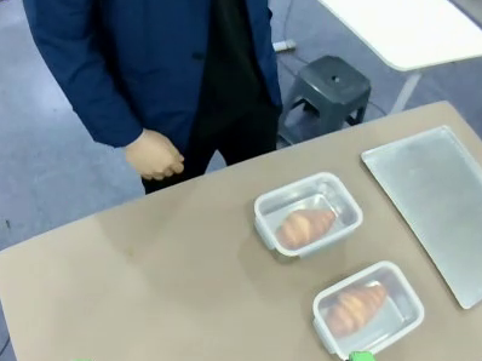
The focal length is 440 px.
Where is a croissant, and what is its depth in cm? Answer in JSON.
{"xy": [356, 307], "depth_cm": 74.0}
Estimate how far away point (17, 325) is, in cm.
71.3
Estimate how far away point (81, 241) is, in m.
0.795
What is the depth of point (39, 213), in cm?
181.2
